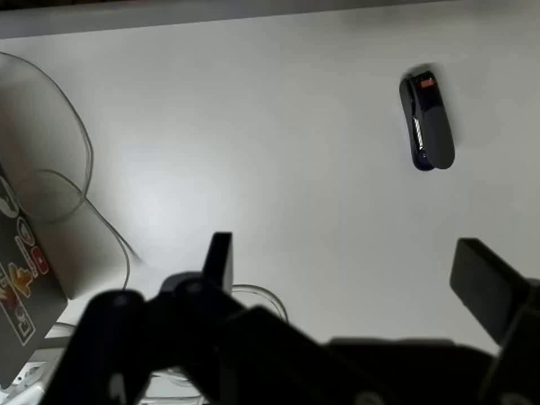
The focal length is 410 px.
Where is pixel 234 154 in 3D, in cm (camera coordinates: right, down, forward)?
(-4.9, -6.6, 57.0)

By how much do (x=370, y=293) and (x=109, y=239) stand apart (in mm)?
393

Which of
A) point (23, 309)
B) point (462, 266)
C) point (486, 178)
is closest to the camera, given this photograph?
point (462, 266)

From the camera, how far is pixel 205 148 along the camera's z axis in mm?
566

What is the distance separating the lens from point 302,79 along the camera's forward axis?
0.551 metres

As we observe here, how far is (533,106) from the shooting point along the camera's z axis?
570mm

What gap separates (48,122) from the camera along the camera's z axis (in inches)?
21.57

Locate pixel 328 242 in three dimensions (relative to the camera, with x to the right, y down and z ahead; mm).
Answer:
(86, 59, 607)

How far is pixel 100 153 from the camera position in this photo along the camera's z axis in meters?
0.561

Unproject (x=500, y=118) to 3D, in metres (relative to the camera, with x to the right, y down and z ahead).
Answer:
(0.319, -0.116, 0.573)

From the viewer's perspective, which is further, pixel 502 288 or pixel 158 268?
pixel 158 268

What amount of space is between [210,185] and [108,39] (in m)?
0.228

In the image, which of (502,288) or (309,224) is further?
(309,224)

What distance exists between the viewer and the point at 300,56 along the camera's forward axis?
54.3 centimetres

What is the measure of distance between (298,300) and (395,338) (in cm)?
16.6

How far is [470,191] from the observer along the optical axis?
599 mm

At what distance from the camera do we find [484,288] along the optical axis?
13.8cm

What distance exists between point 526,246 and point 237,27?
0.528 metres

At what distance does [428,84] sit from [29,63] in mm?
509

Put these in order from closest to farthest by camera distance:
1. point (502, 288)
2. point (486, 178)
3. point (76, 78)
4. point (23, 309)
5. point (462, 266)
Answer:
point (502, 288), point (462, 266), point (23, 309), point (76, 78), point (486, 178)

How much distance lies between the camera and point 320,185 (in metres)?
0.586

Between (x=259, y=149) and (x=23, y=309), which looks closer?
(x=23, y=309)

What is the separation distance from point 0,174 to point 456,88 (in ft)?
2.039
